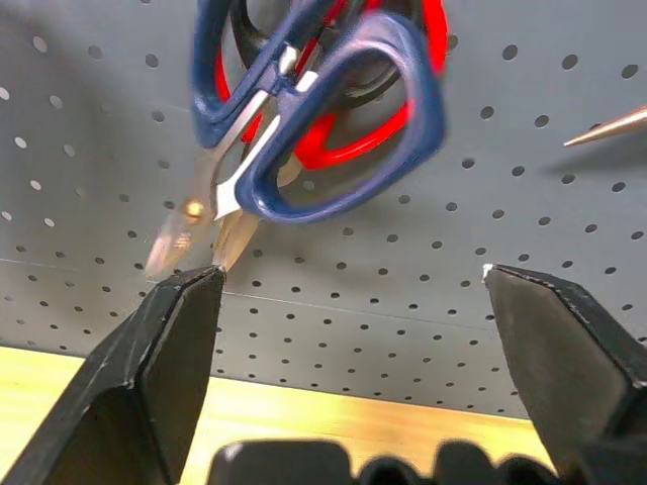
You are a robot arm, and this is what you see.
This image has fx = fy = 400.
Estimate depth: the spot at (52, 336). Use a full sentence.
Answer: The range from the camera to the spot at (52, 336) is 11.9 inches.
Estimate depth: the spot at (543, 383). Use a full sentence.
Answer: The range from the camera to the spot at (543, 383) is 3.2 inches.
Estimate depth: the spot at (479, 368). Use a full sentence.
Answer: The range from the camera to the spot at (479, 368) is 10.7 inches.
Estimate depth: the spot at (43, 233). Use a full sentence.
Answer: The range from the camera to the spot at (43, 233) is 9.3 inches.
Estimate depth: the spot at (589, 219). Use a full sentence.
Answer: The range from the camera to the spot at (589, 219) is 7.5 inches.
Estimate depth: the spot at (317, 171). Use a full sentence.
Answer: The range from the camera to the spot at (317, 171) is 7.5 inches.
